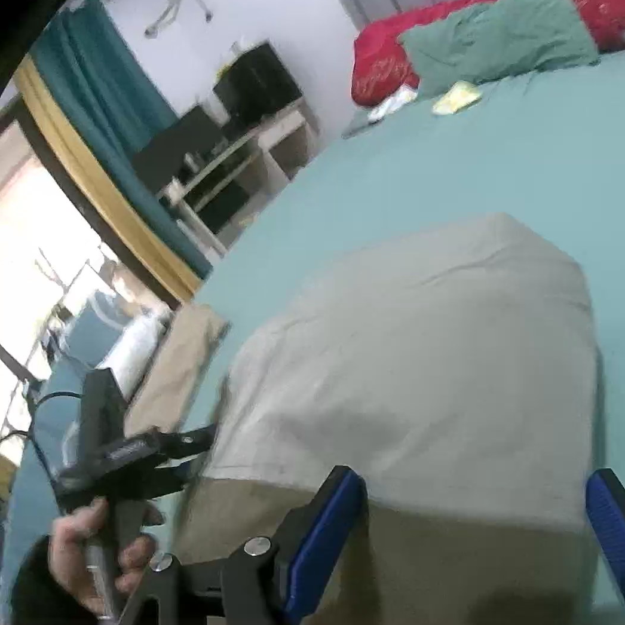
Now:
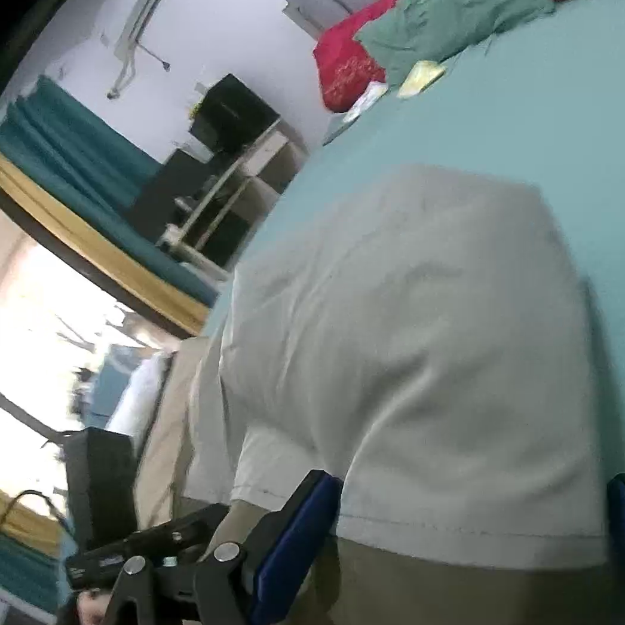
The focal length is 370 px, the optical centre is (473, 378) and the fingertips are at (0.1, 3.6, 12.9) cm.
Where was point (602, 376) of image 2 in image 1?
[599, 430]
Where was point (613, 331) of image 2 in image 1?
[612, 399]
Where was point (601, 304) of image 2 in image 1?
[606, 372]
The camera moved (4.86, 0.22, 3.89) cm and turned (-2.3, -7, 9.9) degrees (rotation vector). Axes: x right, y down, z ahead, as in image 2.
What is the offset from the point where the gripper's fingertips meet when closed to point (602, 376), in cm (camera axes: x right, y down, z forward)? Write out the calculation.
In image 1: (599, 430)
Lens distortion: too large to triangulate
Estimated depth ~ 11.3 cm
Right of the camera ~ 4.1 cm
Down from the camera ~ -0.1 cm
From the fingertips = (right, down, depth) - fingertips = (4.1, -0.1, 11.3) - (0.1, 3.6, 12.9) = (4.0, -3.7, -1.6) cm
Is that point where the fingertips would close? no
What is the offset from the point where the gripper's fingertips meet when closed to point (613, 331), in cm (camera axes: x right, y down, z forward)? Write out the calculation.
In image 1: (612, 399)
Lens distortion: too large to triangulate
Estimated depth ~ 11.7 cm
Right of the camera ~ 4.7 cm
Down from the camera ~ -1.6 cm
From the fingertips = (right, down, depth) - fingertips = (4.7, -1.6, 11.7) - (0.1, 3.6, 12.9) = (4.6, -5.2, -1.2) cm
Is that point where the fingertips would close? no
